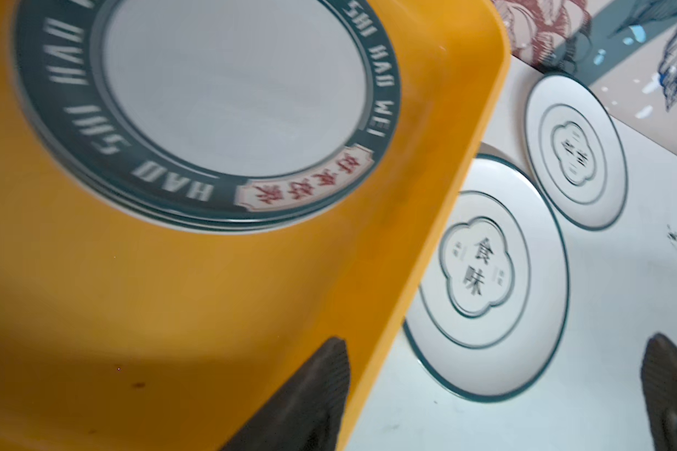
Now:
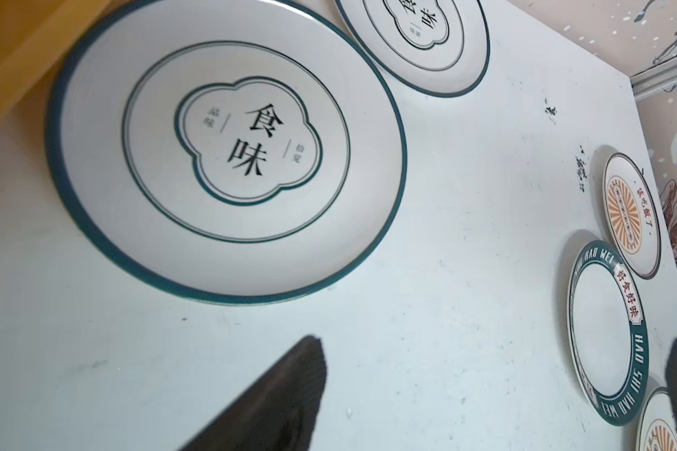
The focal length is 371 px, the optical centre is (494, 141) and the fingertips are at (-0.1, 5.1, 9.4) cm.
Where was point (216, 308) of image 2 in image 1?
[453, 397]
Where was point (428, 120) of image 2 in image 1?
[579, 248]
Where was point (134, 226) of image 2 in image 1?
[420, 326]
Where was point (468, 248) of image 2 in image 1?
[608, 370]
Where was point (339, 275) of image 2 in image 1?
[528, 387]
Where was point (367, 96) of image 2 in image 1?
[542, 232]
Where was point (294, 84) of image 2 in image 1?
[500, 222]
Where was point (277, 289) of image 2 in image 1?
[487, 391]
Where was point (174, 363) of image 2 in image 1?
[429, 434]
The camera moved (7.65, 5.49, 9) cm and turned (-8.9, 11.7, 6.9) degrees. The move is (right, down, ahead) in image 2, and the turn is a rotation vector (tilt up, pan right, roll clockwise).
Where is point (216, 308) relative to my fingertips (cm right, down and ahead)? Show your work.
Match in image 1: (453, 397)
Lens distortion: small
Without the rotation = (453, 397) rotated by (8.9, -11.7, -6.9) degrees = (408, 334)
Shift in x = 408 - 216 = 192 px
Pixels from centre = 408 - 494 = -86 px
Depth = (focal length · move right - pixels from centre · move ahead) / shift = (371 · 7.65 - (-86) · 9) / 192 = (2838.15 - (-774)) / 192 = 3612.15 / 192 = 18.8 cm
Right of the camera ≈ -14.2 cm
Down from the camera ≈ 8.0 cm
Offset = (right, down, depth) - fingertips = (-14.2, 8.0, 18.8) - (-0.1, 5.1, 9.4) = (-14.1, 2.9, 9.4) cm
Between the fingers? no
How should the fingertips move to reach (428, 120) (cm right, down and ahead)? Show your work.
Match in image 1: (579, 248)
Lens distortion: small
Without the rotation = (579, 248) rotated by (8.9, -11.7, -6.9) degrees = (509, 180)
Shift in x = 509 - 428 = 81 px
Pixels from centre = 509 - 494 = 15 px
Depth = (focal length · move right - pixels from centre · move ahead) / shift = (371 · 7.65 - 15 · 9) / 81 = (2838.15 - 135) / 81 = 2703.15 / 81 = 33.4 cm
Right of the camera = (x - centre x) · depth / focal length = (428 - 494) · 33.4 / 371 = -5.9 cm
Down from the camera = (y - centre y) · depth / focal length = (120 - 141) · 33.4 / 371 = -1.9 cm
Offset = (right, down, depth) - fingertips = (-5.9, -1.9, 33.4) - (-0.1, 5.1, 9.4) = (-5.8, -7.0, 24.0) cm
Between the fingers? no
